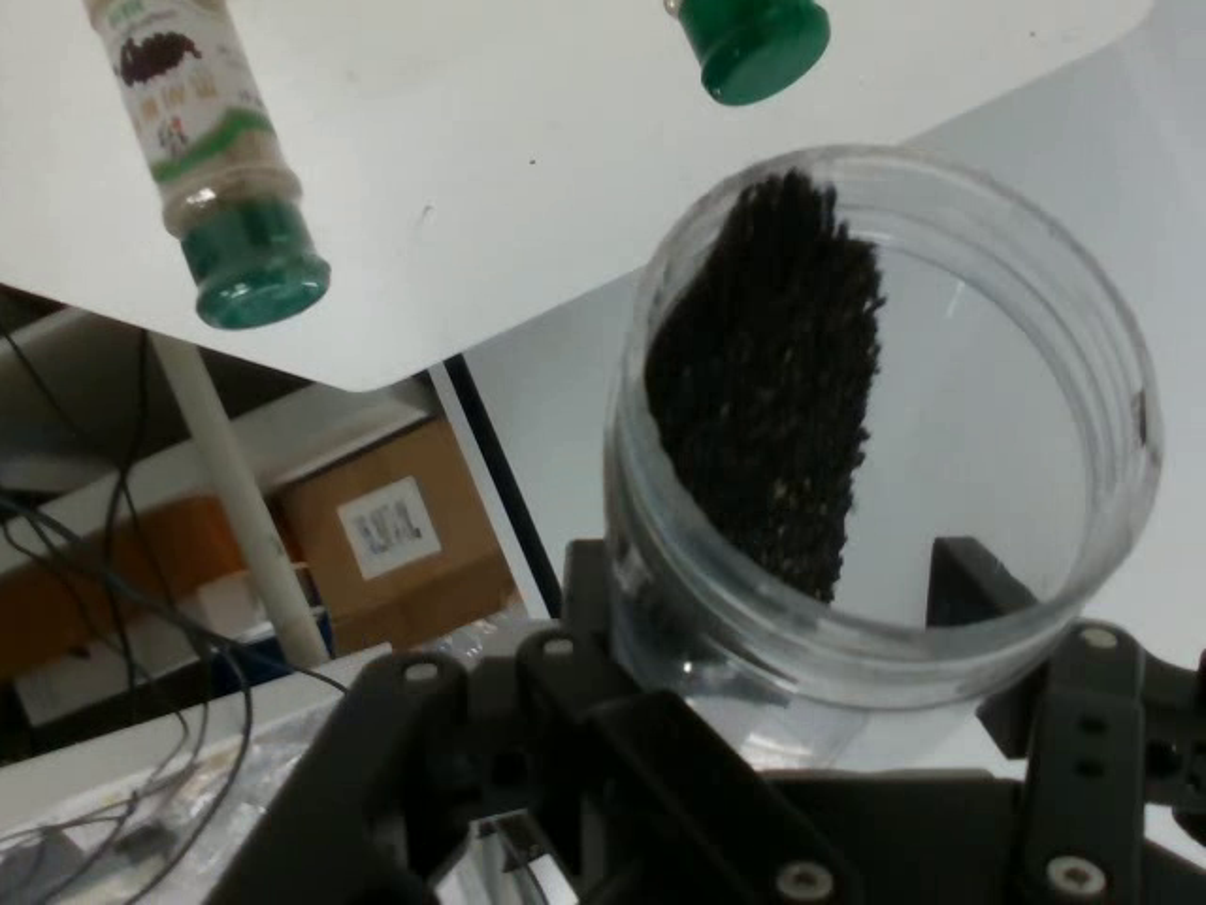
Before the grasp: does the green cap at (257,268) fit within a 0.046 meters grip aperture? Yes
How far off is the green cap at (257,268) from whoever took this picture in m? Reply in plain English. The camera is 0.302 meters from the green cap at (257,268).
